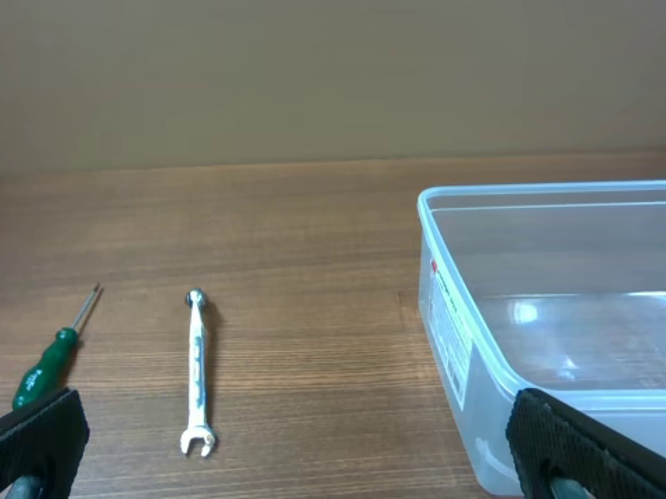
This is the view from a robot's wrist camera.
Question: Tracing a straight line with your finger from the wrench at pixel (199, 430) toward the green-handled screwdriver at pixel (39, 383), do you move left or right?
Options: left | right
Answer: left

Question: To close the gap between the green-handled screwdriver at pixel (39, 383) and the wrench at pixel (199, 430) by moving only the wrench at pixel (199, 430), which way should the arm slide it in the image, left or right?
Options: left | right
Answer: left

